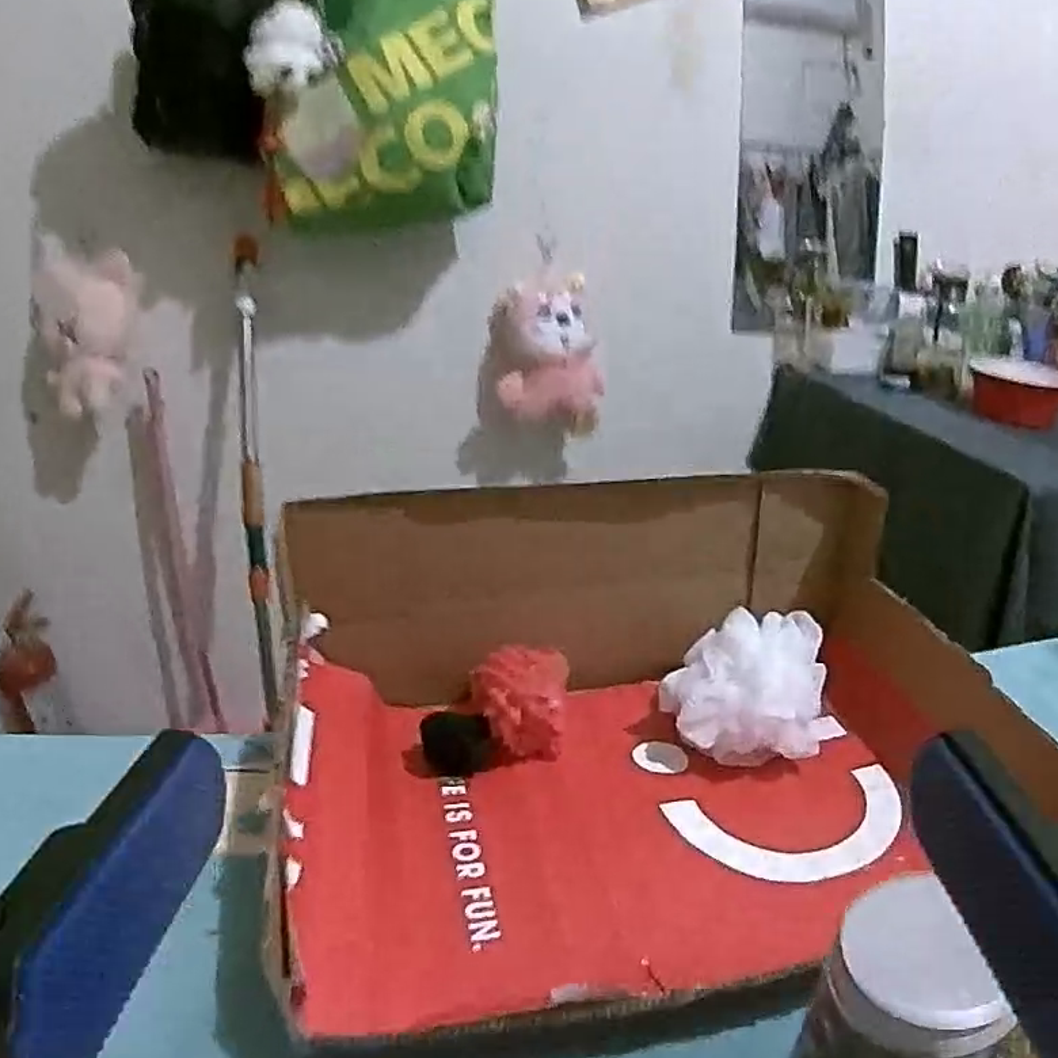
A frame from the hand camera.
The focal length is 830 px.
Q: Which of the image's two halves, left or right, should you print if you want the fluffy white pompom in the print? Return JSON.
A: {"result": "right"}
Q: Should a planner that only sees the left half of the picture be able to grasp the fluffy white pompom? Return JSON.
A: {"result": "no"}
